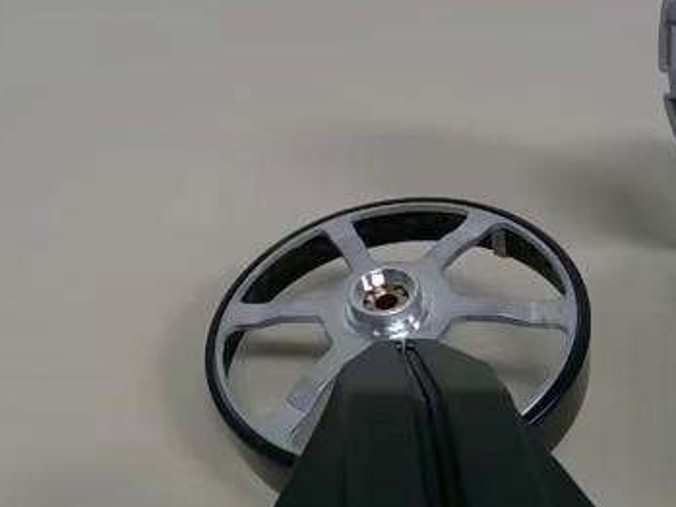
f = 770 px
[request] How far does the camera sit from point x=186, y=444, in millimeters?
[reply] 164 mm
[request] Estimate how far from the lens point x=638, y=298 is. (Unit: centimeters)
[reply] 21.6 cm
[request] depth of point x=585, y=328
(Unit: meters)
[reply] 0.154 m
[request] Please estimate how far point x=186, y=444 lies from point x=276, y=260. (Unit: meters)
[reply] 0.050 m
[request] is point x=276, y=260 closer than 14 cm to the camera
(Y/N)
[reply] N
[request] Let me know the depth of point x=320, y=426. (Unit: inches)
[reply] 3.0 in
